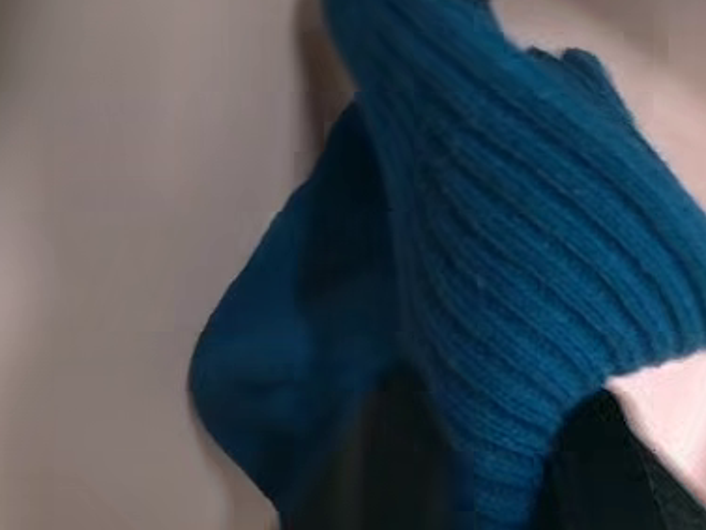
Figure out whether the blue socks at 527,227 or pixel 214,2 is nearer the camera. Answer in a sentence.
The blue socks at 527,227 is in front.
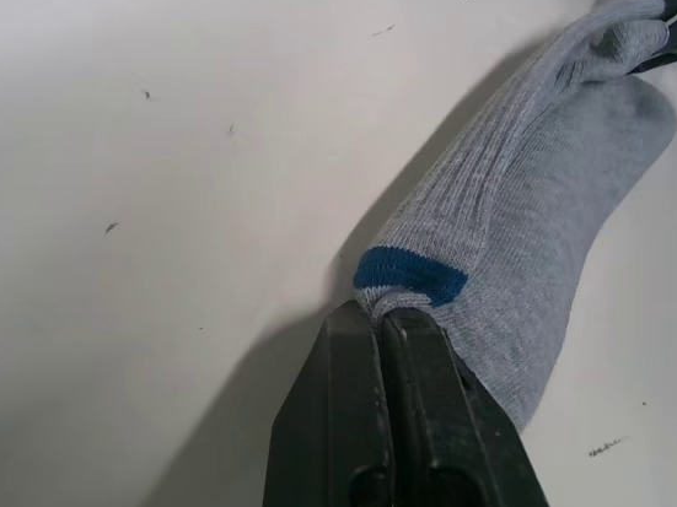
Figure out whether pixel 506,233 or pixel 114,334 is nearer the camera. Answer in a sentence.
Pixel 114,334 is in front.
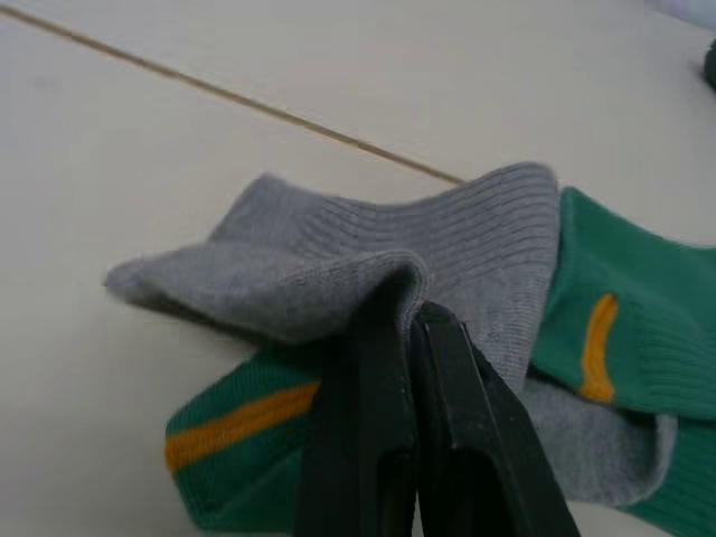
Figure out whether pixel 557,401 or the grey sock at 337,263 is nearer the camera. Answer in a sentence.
The grey sock at 337,263 is in front.
